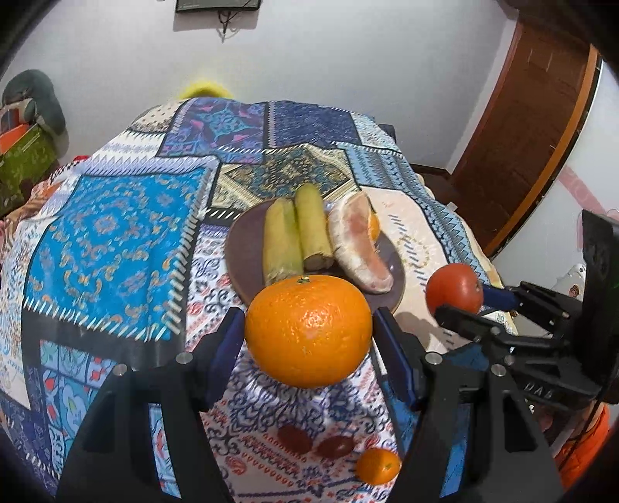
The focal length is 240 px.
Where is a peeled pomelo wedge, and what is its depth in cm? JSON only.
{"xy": [355, 254], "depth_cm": 22.4}
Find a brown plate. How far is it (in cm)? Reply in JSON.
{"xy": [243, 243], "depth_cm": 23.7}
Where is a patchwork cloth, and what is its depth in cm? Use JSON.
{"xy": [117, 273], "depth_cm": 18.4}
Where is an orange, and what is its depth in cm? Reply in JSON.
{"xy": [308, 327], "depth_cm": 9.5}
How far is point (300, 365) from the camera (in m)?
0.092
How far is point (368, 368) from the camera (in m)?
0.190
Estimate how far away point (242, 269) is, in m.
0.214
